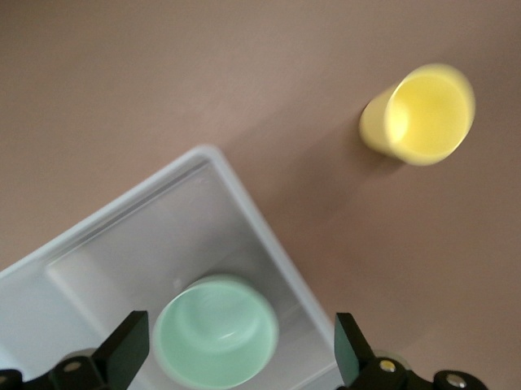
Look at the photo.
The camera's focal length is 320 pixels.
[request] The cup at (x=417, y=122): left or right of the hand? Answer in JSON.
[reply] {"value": "right"}
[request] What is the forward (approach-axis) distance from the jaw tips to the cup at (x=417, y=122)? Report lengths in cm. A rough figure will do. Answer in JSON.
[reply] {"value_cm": 17}
